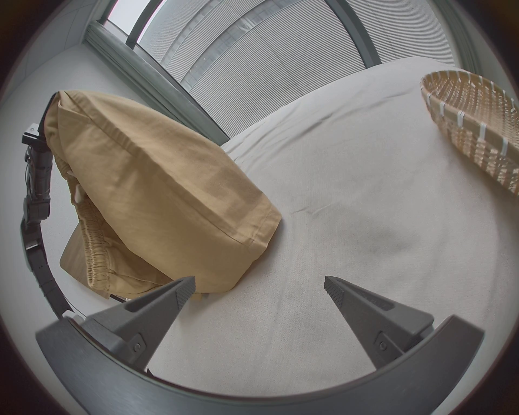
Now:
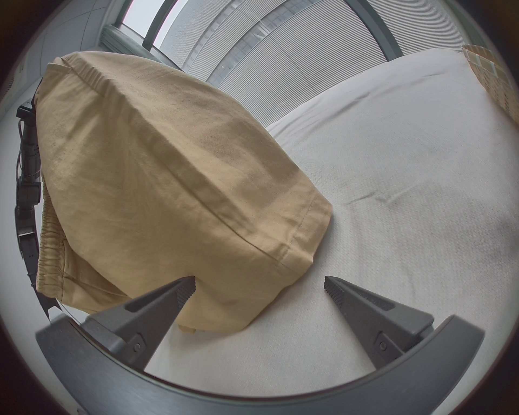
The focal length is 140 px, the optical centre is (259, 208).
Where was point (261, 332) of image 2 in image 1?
[244, 288]
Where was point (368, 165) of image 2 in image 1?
[308, 187]
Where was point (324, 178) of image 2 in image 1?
[282, 194]
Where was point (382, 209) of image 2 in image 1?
[308, 218]
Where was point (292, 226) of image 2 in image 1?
[255, 229]
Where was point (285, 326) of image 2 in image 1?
[256, 283]
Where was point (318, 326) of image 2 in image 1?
[272, 280]
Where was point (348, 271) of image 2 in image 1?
[286, 251]
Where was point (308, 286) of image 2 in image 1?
[266, 262]
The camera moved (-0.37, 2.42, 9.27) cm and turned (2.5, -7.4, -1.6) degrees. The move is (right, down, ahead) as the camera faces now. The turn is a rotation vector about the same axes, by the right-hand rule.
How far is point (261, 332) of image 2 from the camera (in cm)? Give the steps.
In image 1: (244, 288)
Lens distortion: too large to triangulate
Depth by eye ≈ 9.3 cm
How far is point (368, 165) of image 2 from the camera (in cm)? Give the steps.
In image 1: (308, 187)
Lens distortion: too large to triangulate
Depth by eye ≈ 12.4 cm
